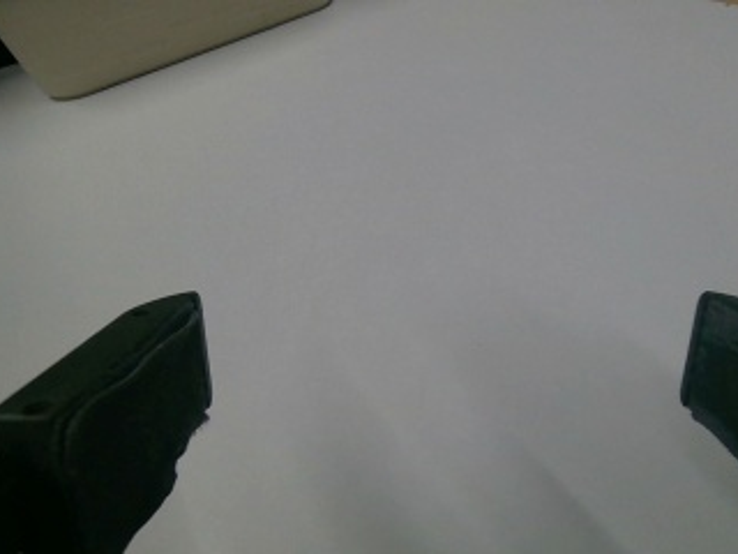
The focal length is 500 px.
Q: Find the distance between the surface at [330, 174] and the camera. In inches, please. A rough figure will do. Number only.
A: 10
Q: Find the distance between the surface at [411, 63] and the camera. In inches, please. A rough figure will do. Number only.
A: 13
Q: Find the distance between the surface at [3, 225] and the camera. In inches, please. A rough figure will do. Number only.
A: 11
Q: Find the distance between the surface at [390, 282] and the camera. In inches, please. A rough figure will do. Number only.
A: 7
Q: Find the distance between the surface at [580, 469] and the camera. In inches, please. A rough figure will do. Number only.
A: 5
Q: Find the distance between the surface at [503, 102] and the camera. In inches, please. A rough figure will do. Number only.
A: 10
